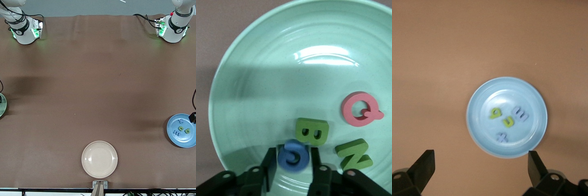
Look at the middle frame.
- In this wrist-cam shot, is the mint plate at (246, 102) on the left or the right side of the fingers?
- left
